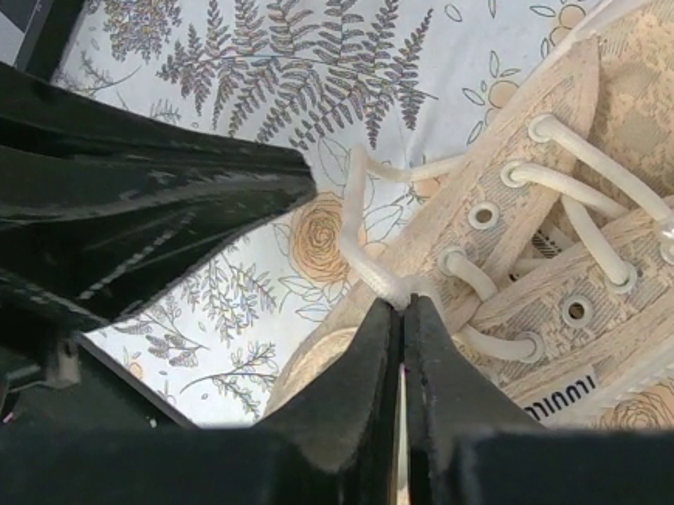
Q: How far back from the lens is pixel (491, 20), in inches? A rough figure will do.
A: about 10 inches
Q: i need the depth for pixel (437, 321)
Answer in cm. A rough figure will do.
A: about 13 centimetres
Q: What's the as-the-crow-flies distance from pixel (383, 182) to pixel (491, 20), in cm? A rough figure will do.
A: about 8 centimetres
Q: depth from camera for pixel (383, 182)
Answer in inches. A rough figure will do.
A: about 11 inches
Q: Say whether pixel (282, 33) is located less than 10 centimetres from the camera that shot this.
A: no
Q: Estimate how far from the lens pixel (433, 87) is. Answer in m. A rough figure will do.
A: about 0.27 metres
